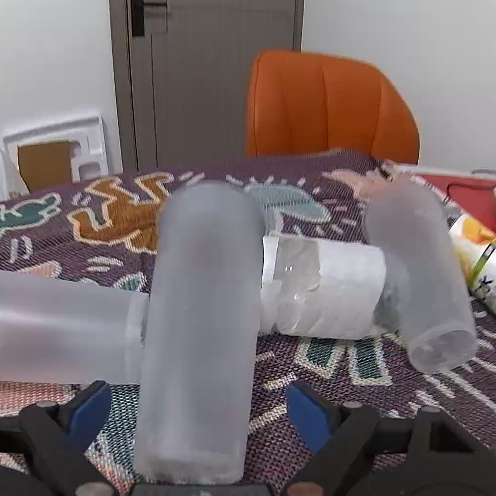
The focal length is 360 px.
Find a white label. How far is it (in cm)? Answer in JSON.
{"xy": [320, 288], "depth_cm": 20.1}
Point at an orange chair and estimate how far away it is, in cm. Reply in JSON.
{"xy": [329, 104], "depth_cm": 68.0}
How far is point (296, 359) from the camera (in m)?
0.228
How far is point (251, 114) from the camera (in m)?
0.598
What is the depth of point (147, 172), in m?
0.431
